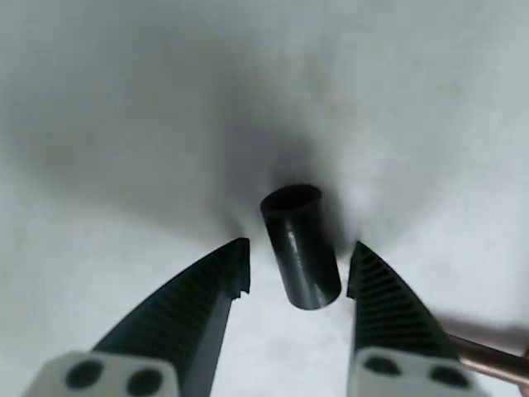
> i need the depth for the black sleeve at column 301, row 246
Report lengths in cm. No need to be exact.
Somewhere near 11 cm.
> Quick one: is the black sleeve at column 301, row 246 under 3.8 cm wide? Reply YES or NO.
YES.
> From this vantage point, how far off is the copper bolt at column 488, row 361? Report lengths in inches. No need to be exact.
5 in or so.
